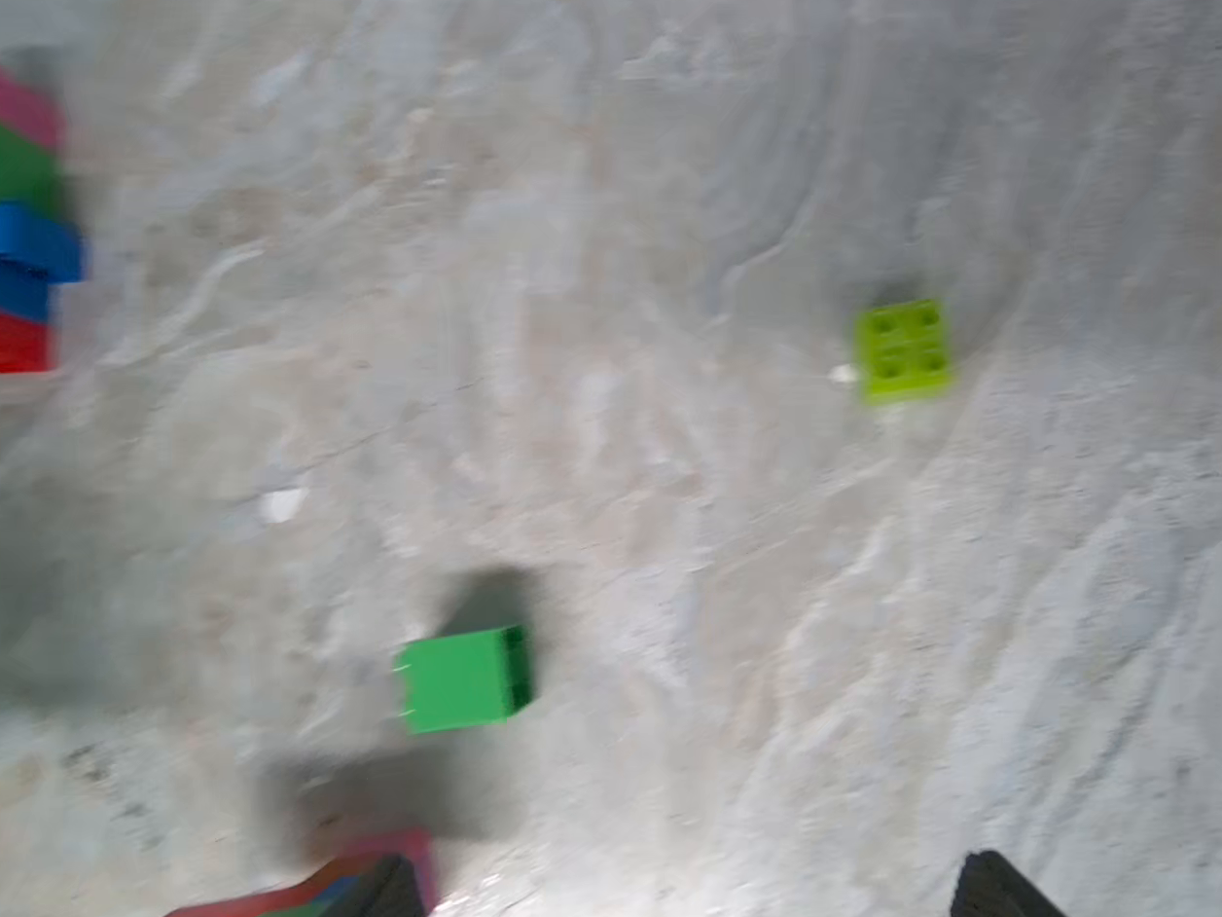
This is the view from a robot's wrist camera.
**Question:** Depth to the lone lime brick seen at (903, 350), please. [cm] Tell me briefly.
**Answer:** The range from the camera to the lone lime brick seen at (903, 350) is 25.0 cm.

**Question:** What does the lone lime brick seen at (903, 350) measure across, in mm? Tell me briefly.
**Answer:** For the lone lime brick seen at (903, 350), the width is 35 mm.

